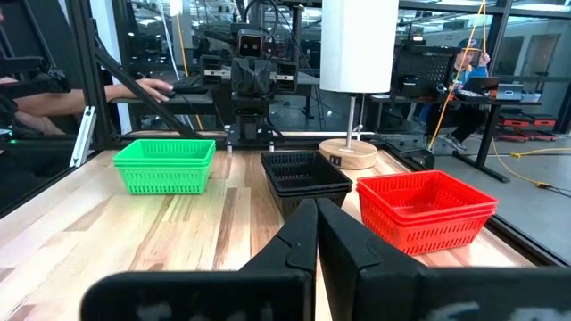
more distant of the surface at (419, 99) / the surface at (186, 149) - The surface at (419, 99).
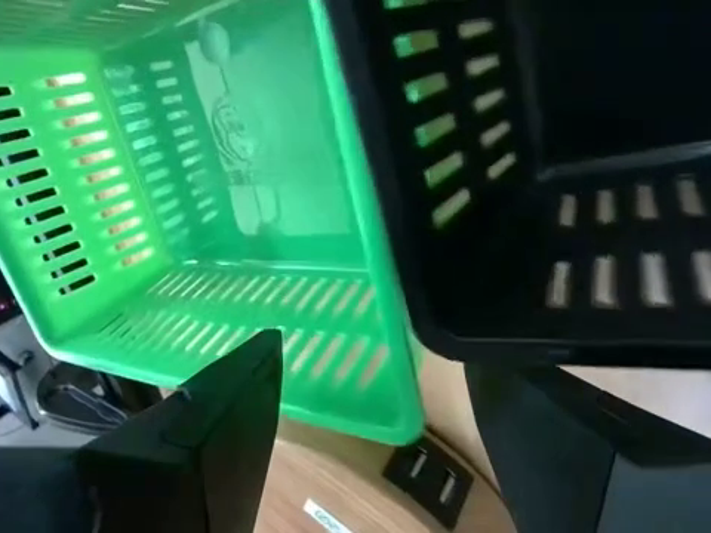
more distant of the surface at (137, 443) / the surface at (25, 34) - The surface at (25, 34).
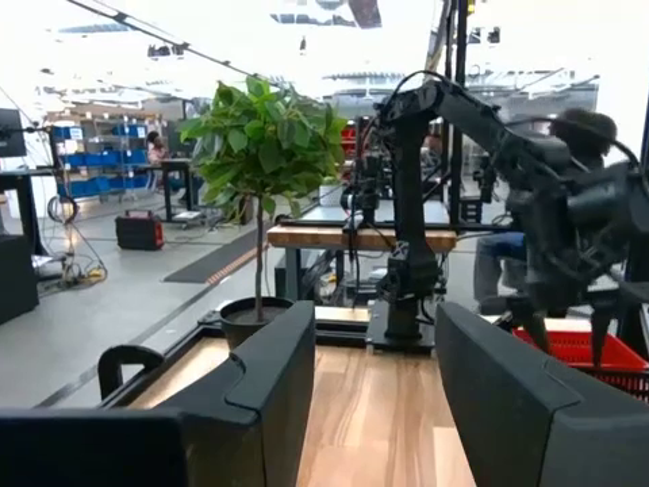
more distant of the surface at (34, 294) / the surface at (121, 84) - The surface at (121, 84).
